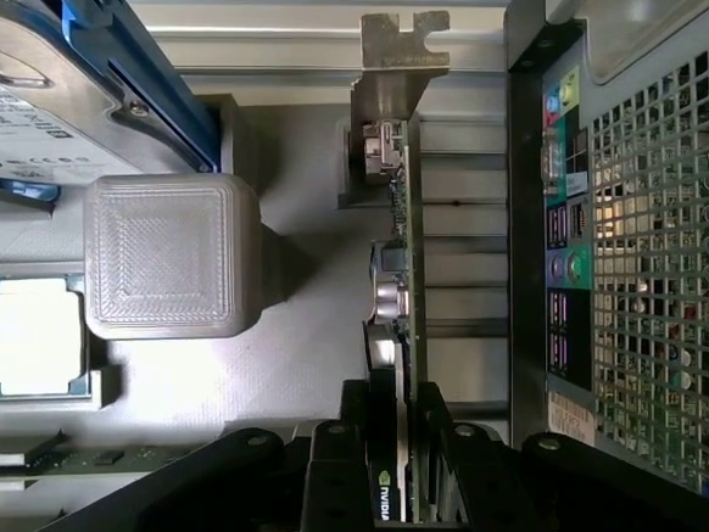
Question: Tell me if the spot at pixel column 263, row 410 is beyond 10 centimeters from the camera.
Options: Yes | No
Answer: Yes

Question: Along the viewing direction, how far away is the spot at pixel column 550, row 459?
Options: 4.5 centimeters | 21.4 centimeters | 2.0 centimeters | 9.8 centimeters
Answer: 9.8 centimeters

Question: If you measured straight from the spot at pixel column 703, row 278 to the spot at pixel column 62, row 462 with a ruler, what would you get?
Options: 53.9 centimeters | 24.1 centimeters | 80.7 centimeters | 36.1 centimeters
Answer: 24.1 centimeters

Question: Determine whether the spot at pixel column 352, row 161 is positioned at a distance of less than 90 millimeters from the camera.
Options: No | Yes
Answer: No

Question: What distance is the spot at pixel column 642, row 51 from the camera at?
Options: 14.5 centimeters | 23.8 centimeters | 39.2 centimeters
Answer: 14.5 centimeters

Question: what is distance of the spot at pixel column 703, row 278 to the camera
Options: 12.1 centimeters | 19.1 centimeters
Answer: 12.1 centimeters

